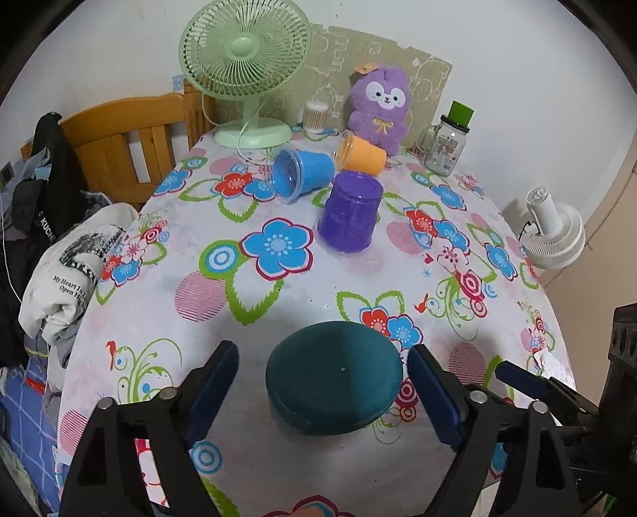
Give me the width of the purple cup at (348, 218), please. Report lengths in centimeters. I'd estimate 5.8 cm.
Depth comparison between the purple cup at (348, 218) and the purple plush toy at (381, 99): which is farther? My answer is the purple plush toy.
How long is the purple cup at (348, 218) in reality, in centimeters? It's about 9.4 cm long.
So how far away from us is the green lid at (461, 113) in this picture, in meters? 0.376 m from the camera.
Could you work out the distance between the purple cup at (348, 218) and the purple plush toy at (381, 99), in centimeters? Close to 37.6 cm.
